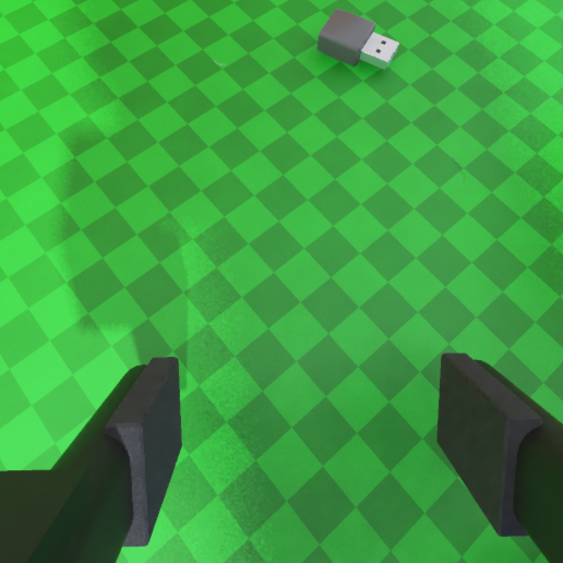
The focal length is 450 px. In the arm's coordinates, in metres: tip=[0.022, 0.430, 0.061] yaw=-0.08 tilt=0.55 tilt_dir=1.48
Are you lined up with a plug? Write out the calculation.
Plug: at (355, 40)
Spot straight below the gripper: (305, 406)
Offset right in the picture: about 0.024 m
Offset up in the picture: about 0.136 m
Picture right, in the arm's axes = (cos(yaw), sin(yaw)) = (cos(-0.08), sin(-0.08)) = (0.997, -0.080)
Picture up, in the arm's axes = (-sin(yaw), cos(yaw)) = (0.080, 0.997)
Move = offset right * picture right + offset up * picture up = 0.024 * (0.997, -0.080) + 0.136 * (0.080, 0.997) = (0.035, 0.134) m
New position = tip + move = (0.022, 0.430) + (0.035, 0.134) = (0.057, 0.564) m
Distance to move = sqrt(0.035^2 + 0.134^2) = 0.138 m
Lined up (within 0.02 m)? 0.138 >= 0.02, so no
